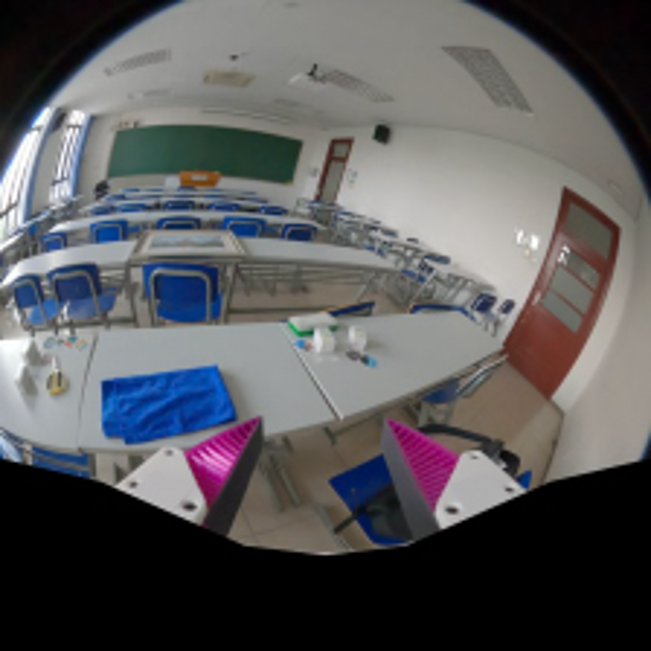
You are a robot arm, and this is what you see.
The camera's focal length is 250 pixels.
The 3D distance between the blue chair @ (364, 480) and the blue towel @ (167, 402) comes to 67.3 cm.
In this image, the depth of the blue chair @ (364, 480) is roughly 74.6 cm.
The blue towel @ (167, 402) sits 42.7 cm from the camera.
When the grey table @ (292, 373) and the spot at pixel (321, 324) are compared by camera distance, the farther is the spot at pixel (321, 324).
